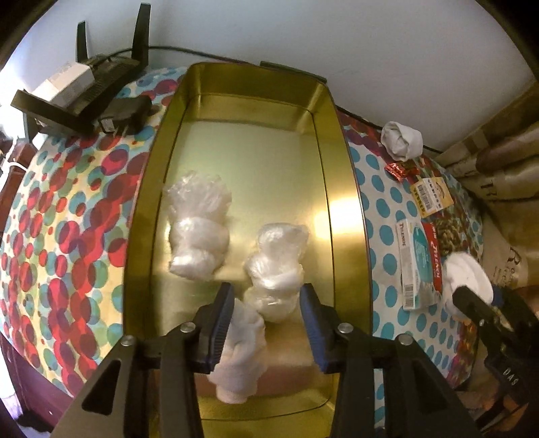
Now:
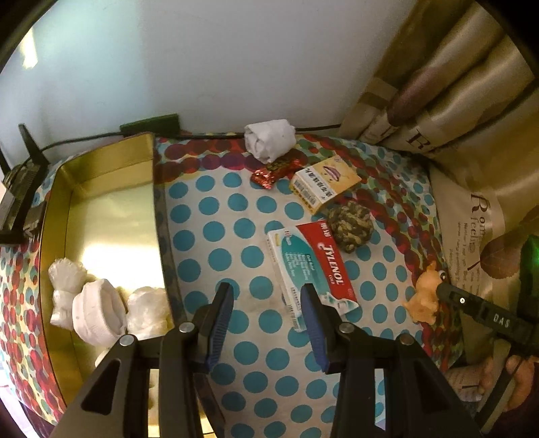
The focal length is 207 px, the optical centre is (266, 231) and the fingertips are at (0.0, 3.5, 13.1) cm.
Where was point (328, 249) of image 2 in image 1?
[435, 248]
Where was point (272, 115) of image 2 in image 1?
[394, 117]
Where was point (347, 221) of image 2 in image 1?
[451, 231]
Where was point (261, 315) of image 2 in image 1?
[387, 289]
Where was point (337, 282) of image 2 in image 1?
[436, 276]
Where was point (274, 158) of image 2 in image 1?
[407, 159]
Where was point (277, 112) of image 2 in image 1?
[399, 116]
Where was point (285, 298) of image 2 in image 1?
[404, 278]
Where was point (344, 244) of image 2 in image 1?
[442, 249]
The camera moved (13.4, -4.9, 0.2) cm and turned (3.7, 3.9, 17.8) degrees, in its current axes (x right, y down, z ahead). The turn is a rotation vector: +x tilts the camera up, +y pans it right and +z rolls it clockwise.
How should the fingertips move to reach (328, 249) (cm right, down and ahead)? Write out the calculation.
Match in image 1: (435, 248)
Lens distortion: too large to triangulate
Depth by eye: about 20.9 cm
Right of the camera: about 6.5 cm
Down from the camera: about 1.8 cm
Offset = (right, down, depth) - fingertips = (6.5, 1.8, 20.9) - (0.0, 3.5, 13.1) = (6.5, -1.7, 7.8) cm
If I closed now, would that point be between the fingertips? no
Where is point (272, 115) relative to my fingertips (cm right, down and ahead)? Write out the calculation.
Match in image 1: (394, 117)
Lens distortion: too large to triangulate
Depth by eye: about 28.4 cm
Right of the camera: about 1.0 cm
Down from the camera: about -18.0 cm
Offset = (right, down, depth) - fingertips = (1.0, -18.0, 28.4) - (0.0, 3.5, 13.1) = (1.0, -21.5, 15.3) cm
If I closed now, would that point be between the fingertips? no
